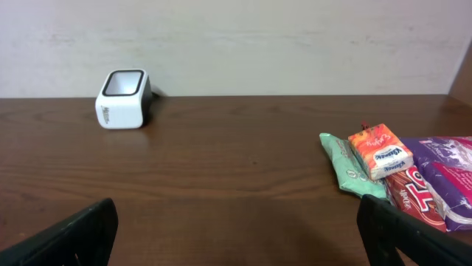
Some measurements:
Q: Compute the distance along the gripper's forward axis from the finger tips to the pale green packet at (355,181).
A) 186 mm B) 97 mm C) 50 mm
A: A
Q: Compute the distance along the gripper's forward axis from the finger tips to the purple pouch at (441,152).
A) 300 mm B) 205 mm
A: B
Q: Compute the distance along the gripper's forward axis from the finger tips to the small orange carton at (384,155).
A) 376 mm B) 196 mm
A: B
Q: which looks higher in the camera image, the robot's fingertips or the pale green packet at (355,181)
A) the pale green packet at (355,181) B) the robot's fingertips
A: A
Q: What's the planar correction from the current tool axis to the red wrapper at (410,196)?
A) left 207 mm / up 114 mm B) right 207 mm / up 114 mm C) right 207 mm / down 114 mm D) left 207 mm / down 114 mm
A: C
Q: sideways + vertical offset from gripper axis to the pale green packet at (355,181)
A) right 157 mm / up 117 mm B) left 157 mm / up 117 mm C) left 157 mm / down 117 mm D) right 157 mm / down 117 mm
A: D
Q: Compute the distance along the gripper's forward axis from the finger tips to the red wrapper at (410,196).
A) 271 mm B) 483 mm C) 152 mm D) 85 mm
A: C
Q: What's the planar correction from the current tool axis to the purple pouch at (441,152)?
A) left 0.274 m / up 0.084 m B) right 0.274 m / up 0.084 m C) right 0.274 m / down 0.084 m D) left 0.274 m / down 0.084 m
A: C
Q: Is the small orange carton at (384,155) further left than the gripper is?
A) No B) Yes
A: A
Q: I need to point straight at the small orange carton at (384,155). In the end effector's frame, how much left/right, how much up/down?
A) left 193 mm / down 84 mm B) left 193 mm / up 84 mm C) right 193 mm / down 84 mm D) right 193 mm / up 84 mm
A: C
